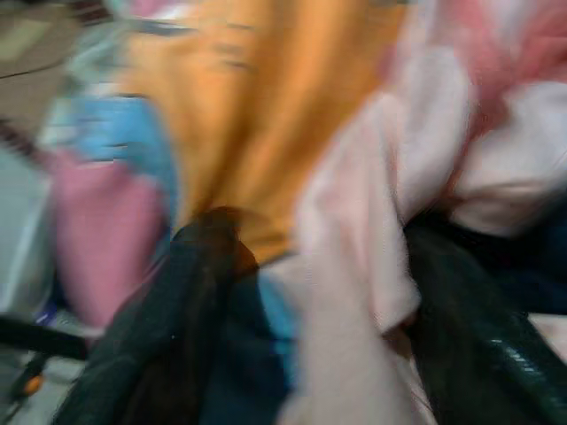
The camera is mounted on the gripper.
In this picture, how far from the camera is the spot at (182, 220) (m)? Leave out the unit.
0.106
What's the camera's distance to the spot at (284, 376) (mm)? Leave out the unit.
87
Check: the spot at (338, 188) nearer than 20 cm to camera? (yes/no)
Yes.
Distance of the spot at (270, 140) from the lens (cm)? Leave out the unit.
10.3
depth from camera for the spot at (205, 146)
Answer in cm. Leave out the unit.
10.2
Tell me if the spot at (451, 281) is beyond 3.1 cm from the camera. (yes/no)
Yes.
